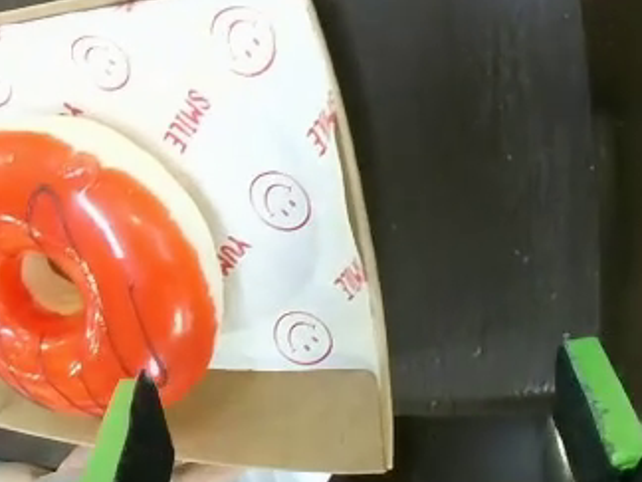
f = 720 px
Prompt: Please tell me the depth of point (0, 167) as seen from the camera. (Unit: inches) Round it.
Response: approx. 7 in

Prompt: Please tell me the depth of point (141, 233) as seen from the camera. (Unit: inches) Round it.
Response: approx. 7 in

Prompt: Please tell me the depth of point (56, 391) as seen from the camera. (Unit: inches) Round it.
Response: approx. 7 in

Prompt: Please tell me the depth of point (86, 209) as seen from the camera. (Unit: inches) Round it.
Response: approx. 6 in

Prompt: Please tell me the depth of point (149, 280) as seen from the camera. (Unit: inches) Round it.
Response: approx. 7 in

